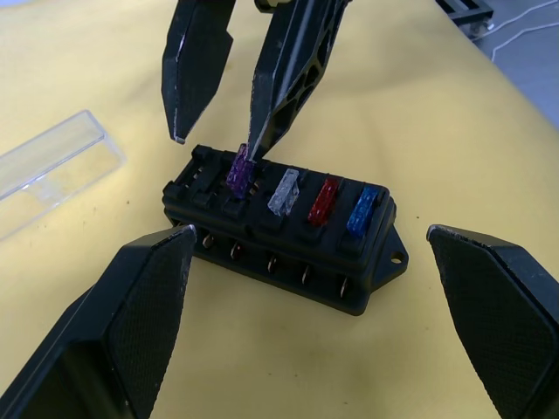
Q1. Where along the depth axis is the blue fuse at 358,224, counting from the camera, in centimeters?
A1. 12.4 cm

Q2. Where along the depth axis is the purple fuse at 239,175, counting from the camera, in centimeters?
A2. 14.0 cm

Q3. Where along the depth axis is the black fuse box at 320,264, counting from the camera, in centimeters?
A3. 12.9 cm

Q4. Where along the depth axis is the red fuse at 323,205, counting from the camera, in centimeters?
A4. 13.2 cm

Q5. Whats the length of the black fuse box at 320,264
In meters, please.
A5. 0.104 m

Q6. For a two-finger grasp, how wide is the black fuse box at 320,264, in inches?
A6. 2.0 in

